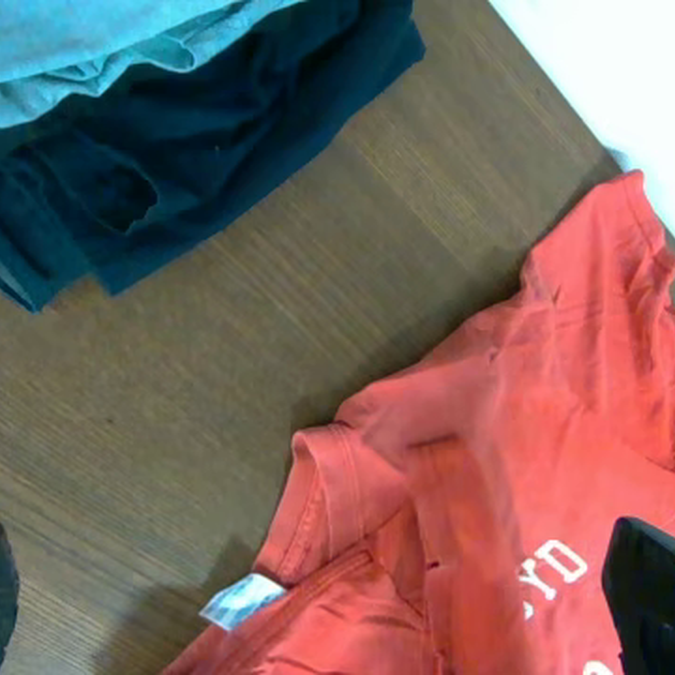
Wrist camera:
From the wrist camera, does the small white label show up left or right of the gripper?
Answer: Left, I think.
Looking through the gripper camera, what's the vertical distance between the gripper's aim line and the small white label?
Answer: I'd say 189 millimetres down.
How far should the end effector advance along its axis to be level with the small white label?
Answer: Something like 157 millimetres.
